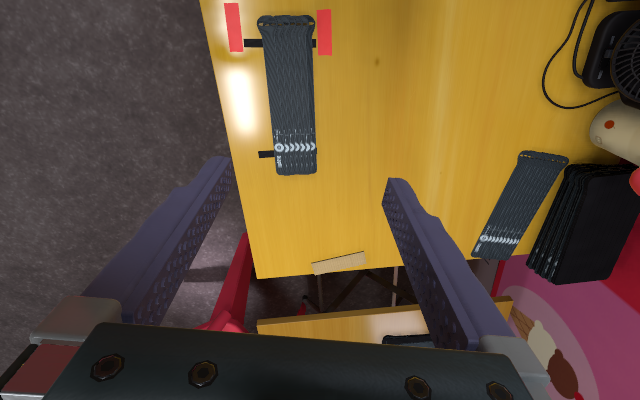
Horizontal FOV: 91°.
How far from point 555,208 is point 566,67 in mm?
223

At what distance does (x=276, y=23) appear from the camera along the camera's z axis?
1.226 feet

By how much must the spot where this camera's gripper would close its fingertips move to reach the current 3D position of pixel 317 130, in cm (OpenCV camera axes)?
(0.2, -8.8, 27.6)

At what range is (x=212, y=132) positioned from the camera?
0.955m

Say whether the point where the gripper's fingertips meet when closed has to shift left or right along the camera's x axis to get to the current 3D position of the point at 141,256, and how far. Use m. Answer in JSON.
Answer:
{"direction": "left", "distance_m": 0.044}

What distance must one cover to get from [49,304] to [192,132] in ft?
3.115

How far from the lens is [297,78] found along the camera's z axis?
407 mm

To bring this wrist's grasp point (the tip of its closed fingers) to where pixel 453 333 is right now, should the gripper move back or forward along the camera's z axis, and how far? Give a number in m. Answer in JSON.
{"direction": "back", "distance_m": 0.081}

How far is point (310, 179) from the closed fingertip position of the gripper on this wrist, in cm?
31.2

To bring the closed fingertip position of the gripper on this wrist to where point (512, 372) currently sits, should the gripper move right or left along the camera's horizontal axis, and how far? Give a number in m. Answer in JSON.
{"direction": "right", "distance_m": 0.043}

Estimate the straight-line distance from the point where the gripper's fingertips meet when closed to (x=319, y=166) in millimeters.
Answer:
305

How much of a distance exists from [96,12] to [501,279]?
1293 mm

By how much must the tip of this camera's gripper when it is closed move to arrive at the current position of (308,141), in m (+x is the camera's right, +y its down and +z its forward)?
(-0.011, -0.073, 0.279)

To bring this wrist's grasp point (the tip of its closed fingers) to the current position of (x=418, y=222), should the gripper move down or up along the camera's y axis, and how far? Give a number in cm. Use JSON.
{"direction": "down", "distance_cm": 1.9}

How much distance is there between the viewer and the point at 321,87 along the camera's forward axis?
0.417 meters

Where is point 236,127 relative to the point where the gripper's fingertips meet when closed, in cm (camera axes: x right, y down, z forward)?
(-10.9, -9.0, 26.7)

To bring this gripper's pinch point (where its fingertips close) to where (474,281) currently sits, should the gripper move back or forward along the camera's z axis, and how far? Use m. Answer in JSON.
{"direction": "back", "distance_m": 0.068}

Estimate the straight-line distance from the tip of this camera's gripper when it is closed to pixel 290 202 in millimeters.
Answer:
331

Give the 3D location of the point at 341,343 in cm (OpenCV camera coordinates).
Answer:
(0.4, 2.8, 6.1)

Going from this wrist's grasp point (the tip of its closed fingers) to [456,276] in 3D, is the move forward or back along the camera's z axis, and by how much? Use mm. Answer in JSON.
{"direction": "back", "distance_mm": 68}
